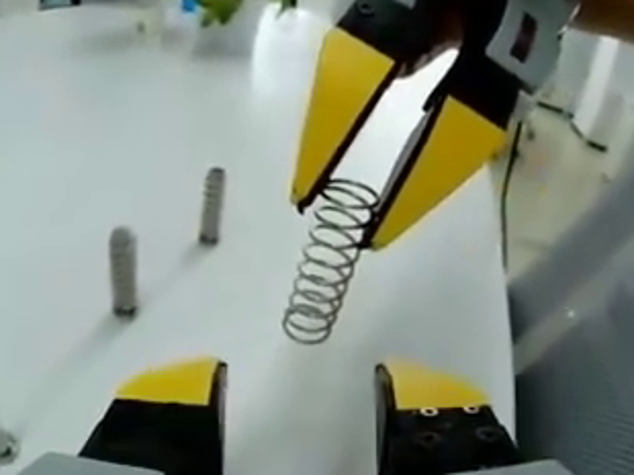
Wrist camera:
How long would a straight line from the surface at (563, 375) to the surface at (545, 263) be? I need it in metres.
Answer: 0.096 metres
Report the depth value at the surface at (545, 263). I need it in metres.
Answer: 0.320 metres
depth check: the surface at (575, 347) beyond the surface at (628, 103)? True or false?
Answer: false
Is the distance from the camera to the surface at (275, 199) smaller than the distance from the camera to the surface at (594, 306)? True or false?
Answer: false
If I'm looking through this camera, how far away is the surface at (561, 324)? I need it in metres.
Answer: 0.296 metres
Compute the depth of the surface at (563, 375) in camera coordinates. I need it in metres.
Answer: 0.270 metres
